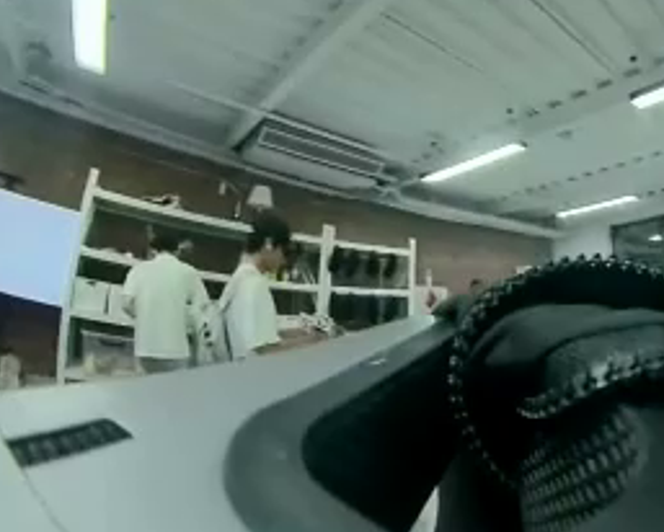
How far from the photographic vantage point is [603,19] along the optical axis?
61.81 inches

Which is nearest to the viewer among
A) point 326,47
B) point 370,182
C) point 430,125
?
point 326,47

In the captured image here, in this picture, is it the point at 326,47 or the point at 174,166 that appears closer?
the point at 326,47

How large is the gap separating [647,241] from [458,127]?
8.331 feet

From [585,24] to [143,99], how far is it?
391.0 centimetres

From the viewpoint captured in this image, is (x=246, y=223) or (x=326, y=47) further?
(x=246, y=223)

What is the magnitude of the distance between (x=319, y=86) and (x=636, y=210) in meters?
3.587

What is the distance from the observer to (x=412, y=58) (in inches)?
93.80

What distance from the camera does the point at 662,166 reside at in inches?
117.27

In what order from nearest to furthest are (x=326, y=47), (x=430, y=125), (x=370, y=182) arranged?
(x=326, y=47)
(x=430, y=125)
(x=370, y=182)

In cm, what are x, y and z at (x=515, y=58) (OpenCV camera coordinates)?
(116.9, -136.0, 214.5)

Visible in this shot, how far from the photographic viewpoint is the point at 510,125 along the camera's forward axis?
3.135 m

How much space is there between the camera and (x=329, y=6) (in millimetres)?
2006

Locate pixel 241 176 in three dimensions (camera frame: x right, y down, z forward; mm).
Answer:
(-928, -845, 4082)

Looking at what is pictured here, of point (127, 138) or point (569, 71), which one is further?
point (127, 138)

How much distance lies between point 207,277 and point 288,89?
163.4cm

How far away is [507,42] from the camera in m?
2.009

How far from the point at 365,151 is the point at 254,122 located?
3.816 feet

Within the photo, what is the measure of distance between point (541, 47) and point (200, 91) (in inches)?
109.88

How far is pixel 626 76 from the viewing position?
6.718ft

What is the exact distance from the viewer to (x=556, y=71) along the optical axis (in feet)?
7.181

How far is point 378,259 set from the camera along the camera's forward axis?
4.110m

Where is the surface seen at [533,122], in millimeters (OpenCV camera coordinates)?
(1694, -1179, 2896)
